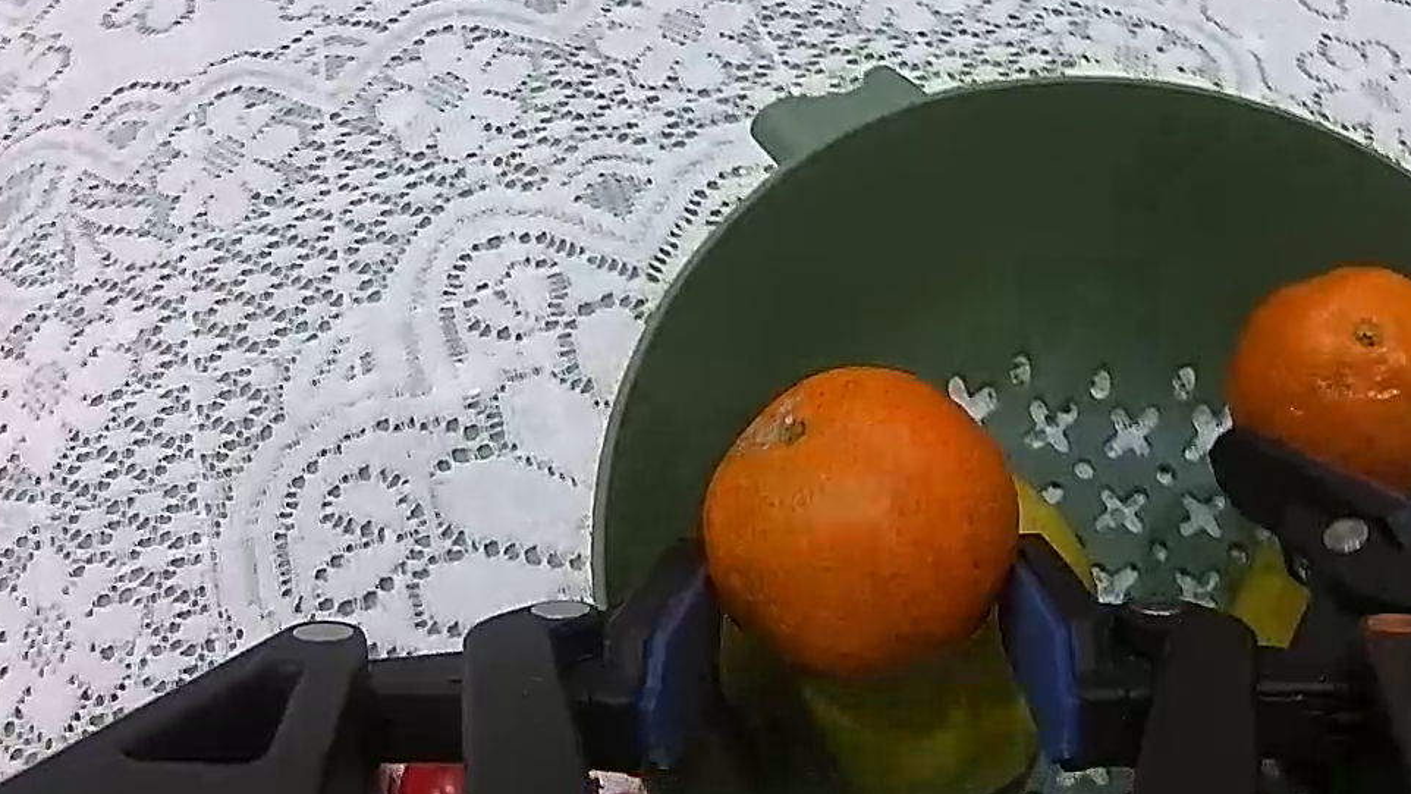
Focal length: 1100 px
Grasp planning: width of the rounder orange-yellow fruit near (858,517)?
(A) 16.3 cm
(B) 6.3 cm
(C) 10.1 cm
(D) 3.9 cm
D
